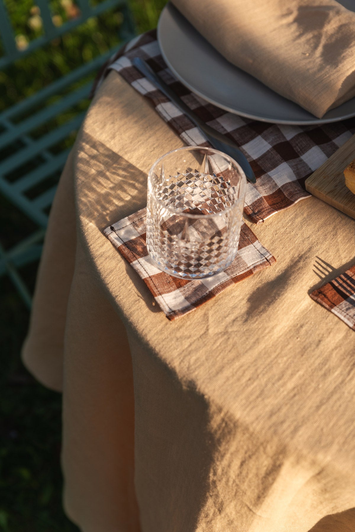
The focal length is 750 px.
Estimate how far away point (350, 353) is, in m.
0.589
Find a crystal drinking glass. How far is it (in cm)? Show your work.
Location: (194, 211)
Edge pixels: (188, 278), (201, 147)
Size in the image = √((201 - 188)² + (278 - 147)²) = 132 px
Actual size ≈ 10.9 cm
Distance = focal length · actual size / size in the image = 750 · 10.9 / 132 = 61.9 cm
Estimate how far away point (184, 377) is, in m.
0.580
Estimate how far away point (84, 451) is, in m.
0.862
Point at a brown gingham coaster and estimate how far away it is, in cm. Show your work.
Location: (183, 288)
Edge pixels: (103, 232), (274, 261)
Size in the image = √((274 - 103)² + (261 - 232)²) = 173 px
Actual size ≈ 14.6 cm
Distance = focal length · actual size / size in the image = 750 · 14.6 / 173 = 63.3 cm
